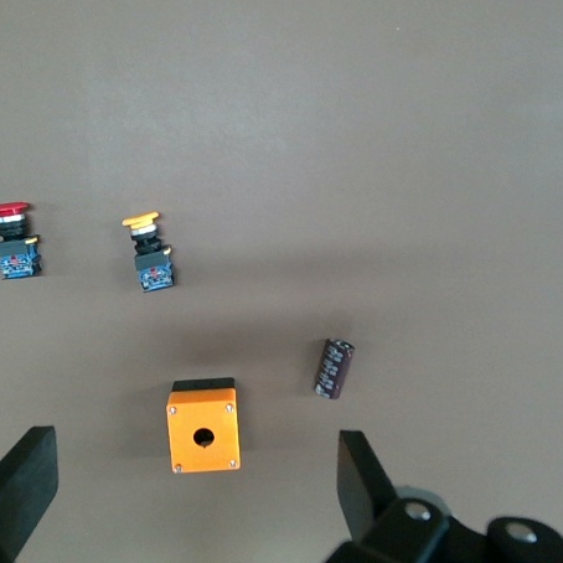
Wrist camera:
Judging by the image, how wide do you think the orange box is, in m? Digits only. 0.07
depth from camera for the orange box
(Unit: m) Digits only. 0.49
